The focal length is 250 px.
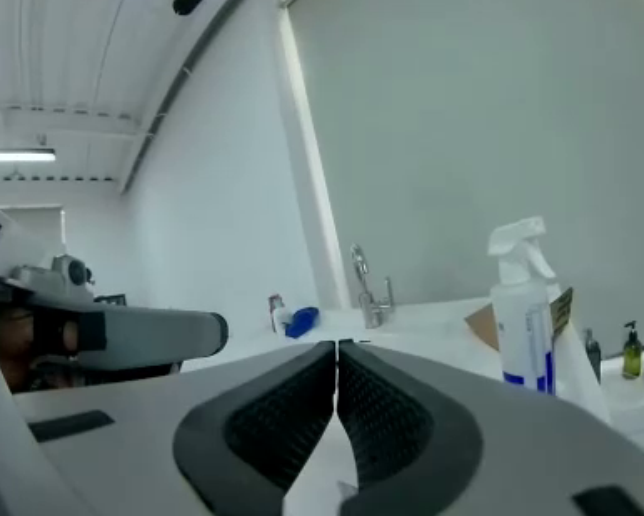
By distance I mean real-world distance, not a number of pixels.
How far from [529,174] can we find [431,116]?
397 millimetres

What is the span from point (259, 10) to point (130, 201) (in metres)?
3.688

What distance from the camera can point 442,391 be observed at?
69 millimetres

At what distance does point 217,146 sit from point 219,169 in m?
0.159

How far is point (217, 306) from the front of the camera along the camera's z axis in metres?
1.626

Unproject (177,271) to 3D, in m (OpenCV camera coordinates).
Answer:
(-1.279, 0.145, 2.096)

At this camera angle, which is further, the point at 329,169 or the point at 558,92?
the point at 329,169

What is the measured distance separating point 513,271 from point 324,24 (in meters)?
1.433

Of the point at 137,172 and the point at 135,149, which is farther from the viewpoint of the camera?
the point at 137,172

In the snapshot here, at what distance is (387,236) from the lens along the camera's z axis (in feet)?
3.143

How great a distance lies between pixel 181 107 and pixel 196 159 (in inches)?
27.61

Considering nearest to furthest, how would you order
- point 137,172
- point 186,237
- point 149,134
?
1. point 186,237
2. point 149,134
3. point 137,172

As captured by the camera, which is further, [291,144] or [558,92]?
[291,144]

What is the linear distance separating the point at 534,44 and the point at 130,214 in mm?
4894

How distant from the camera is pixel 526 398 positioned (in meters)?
0.055

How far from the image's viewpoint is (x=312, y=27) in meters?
1.007

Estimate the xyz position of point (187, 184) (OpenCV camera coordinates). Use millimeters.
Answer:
(-1046, -538, 1760)

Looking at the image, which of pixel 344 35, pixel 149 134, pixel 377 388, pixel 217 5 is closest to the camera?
pixel 377 388

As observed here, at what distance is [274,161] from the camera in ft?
3.493

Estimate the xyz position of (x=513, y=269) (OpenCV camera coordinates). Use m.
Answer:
(0.196, 0.018, 0.220)

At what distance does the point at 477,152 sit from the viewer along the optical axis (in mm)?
689

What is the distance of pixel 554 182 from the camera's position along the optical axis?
55.8 cm

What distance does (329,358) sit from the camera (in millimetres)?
108
